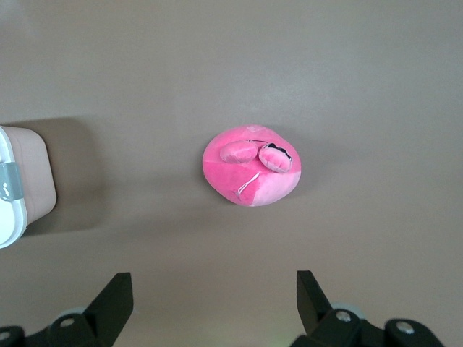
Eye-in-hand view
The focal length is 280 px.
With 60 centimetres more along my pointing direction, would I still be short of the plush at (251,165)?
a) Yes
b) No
b
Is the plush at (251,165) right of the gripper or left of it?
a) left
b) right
b
